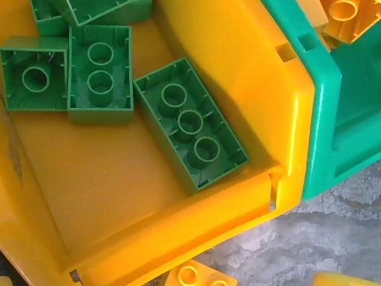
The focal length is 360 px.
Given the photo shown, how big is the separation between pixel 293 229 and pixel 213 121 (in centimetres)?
7.7

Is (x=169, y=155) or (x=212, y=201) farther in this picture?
(x=169, y=155)

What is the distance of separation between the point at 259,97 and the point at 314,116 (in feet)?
0.076

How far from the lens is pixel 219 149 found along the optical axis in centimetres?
18.3

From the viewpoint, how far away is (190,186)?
179 millimetres

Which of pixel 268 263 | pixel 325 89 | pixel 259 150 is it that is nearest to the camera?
pixel 325 89

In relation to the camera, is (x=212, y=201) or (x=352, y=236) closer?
(x=212, y=201)

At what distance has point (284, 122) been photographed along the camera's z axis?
0.149m

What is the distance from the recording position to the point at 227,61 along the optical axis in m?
0.165

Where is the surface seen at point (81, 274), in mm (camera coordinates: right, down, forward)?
(-41, 50, 132)

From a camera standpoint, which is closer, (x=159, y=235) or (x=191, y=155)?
(x=159, y=235)

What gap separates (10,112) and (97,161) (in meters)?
0.053

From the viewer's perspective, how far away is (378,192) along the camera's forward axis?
22.4 cm

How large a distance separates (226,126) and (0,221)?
4.57 inches

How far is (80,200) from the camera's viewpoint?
179 millimetres

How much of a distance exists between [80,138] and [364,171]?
0.168 metres

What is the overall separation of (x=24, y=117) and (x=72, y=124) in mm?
25

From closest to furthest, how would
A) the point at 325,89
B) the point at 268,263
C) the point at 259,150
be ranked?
1. the point at 325,89
2. the point at 259,150
3. the point at 268,263

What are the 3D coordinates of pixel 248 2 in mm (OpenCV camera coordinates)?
(22, -54, 144)

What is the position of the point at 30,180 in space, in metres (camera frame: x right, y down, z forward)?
(-0.073, 0.017, 0.158)

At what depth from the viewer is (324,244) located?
207mm

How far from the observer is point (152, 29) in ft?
0.709

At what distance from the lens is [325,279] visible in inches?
3.42
